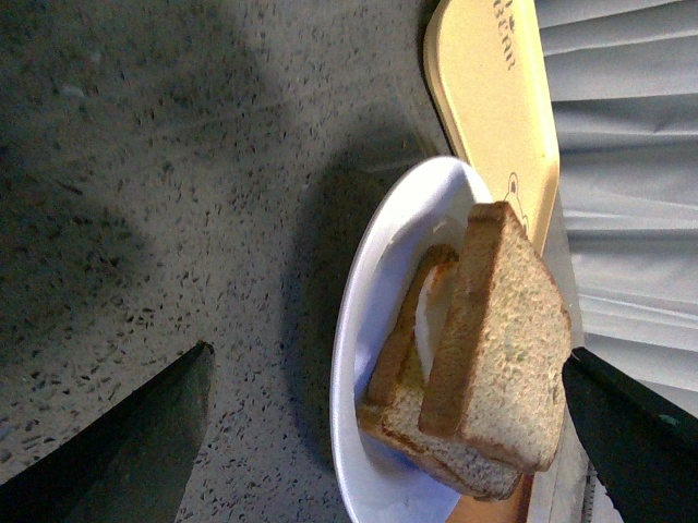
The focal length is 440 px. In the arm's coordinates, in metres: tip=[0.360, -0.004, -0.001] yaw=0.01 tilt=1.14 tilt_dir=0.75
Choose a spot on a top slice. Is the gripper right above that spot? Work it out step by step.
Top slice: pixel (504, 339)
Where the gripper would land: (187, 346)
Error right in the picture: about 0.121 m
Error up in the picture: about 0.003 m
Picture right, in the arm's axes = (cos(yaw), sin(yaw)) = (cos(0.01), sin(0.01)) = (1.000, 0.010)
Picture up, in the arm's axes = (-sin(yaw), cos(yaw)) = (-0.010, 1.000)
Move = error right * picture right + error up * picture up = 0.121 * (1.000, 0.010) + 0.003 * (-0.010, 1.000) = (0.121, 0.004) m
Target = tip + move = (0.360, -0.004) + (0.121, 0.004) = (0.481, 0.000) m
Length of the move = sqrt(0.121^2 + 0.004^2) = 0.121 m
Lined up (within 0.02 m)? 0.121 >= 0.02, so no
